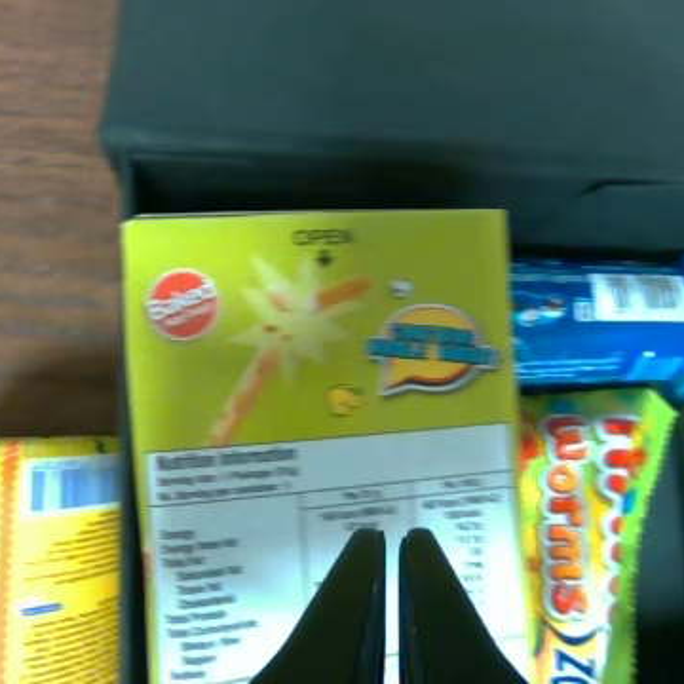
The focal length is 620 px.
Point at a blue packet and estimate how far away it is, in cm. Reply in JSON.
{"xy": [608, 316], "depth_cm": 19.8}
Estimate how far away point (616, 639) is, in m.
0.193
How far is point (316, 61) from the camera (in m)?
0.155
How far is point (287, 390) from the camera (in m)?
0.132
